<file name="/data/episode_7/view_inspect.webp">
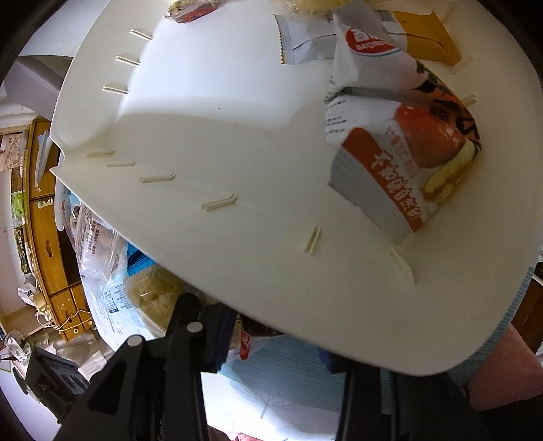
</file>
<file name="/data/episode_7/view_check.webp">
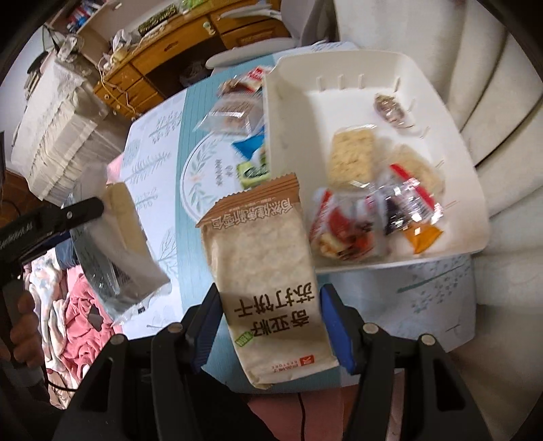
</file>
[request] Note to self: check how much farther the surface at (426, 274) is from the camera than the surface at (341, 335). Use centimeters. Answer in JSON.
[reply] {"answer_cm": 14.0}
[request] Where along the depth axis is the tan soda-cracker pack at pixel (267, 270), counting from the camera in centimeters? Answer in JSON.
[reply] {"answer_cm": 10.0}
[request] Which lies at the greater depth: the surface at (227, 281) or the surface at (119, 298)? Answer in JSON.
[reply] {"answer": "surface at (119, 298)"}
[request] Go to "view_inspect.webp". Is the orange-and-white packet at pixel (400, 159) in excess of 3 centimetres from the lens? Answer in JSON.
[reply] {"answer": true}
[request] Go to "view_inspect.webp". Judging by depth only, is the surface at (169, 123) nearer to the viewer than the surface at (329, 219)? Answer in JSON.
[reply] {"answer": false}
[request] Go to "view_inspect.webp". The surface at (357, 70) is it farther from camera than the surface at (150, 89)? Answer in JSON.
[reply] {"answer": false}
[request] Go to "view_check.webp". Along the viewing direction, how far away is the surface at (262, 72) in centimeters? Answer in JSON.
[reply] {"answer_cm": 32.8}
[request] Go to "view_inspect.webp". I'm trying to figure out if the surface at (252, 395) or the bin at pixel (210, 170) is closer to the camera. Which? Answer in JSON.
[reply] {"answer": "bin at pixel (210, 170)"}
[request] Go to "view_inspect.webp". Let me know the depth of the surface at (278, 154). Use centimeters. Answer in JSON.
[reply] {"answer_cm": 11.7}
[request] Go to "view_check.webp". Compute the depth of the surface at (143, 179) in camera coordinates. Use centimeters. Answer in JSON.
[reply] {"answer_cm": 37.8}
